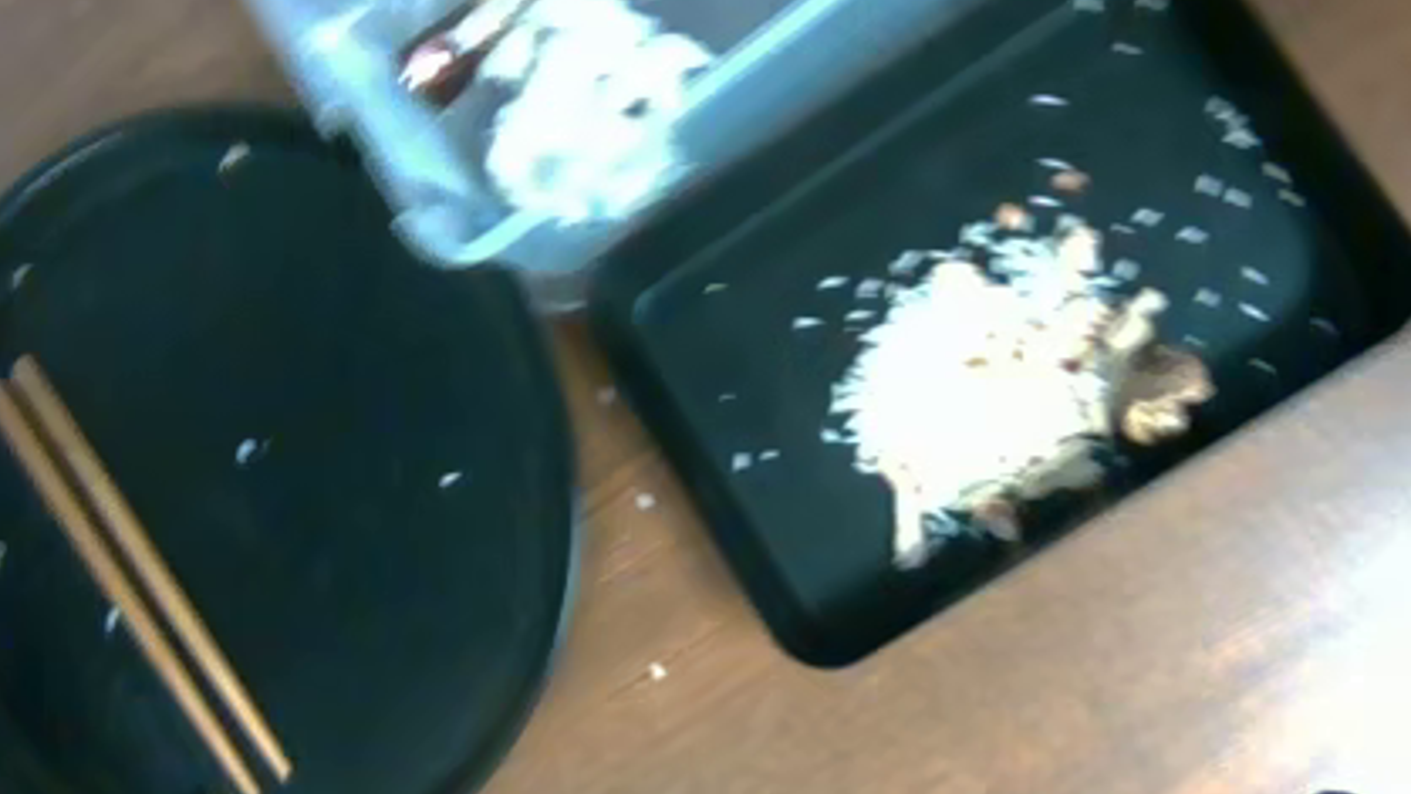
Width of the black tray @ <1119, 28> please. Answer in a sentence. To fit around the black tray @ <1119, 28>, the fingers should spread 19.4 cm.
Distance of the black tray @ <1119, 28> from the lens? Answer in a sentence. The black tray @ <1119, 28> sits 43.3 cm from the camera.
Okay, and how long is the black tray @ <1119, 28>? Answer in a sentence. Judging from the image, the black tray @ <1119, 28> is about 27.8 cm long.
